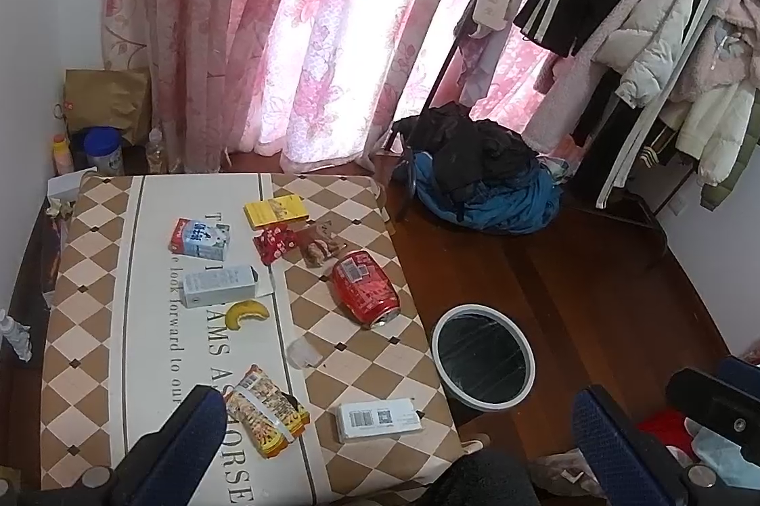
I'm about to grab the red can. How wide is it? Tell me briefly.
Around 81 mm across.

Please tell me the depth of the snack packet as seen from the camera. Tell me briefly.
436 mm.

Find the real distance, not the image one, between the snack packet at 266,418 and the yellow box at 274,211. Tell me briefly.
About 360 mm, straight-line.

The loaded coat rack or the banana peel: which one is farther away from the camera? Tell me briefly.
The loaded coat rack is further.

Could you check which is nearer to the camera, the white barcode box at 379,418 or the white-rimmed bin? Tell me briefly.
That's the white barcode box.

